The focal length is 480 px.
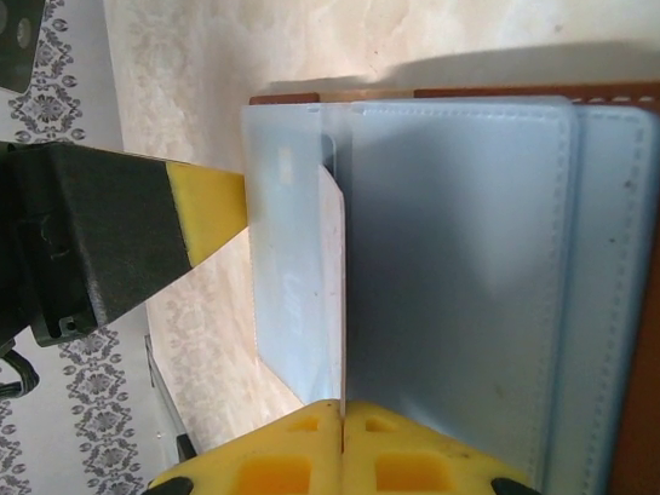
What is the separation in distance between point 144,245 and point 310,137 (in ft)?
0.219

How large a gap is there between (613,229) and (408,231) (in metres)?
0.041

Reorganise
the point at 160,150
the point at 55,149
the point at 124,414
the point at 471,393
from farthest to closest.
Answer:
the point at 124,414 → the point at 160,150 → the point at 55,149 → the point at 471,393

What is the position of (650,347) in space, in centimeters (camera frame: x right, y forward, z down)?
(4.4, 6.3, 1.4)

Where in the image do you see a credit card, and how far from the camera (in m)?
(332, 314), 0.123 m

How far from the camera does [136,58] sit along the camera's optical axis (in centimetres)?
38.4

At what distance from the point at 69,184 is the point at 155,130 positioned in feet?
0.762

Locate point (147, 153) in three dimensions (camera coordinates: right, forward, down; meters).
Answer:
(-0.155, 0.408, -0.080)

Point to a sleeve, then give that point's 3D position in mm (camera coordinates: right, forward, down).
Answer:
(463,289), at (24, 86, 8)

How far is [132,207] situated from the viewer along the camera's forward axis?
0.492ft

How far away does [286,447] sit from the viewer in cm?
7.2

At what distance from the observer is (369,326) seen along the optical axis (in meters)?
0.114

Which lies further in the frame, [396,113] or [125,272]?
[125,272]

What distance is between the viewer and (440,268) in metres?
0.090

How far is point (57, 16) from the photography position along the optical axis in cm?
52.7

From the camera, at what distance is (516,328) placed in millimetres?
77

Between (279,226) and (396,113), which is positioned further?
(279,226)

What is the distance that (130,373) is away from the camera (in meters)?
0.659

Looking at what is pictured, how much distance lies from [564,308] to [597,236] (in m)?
0.012
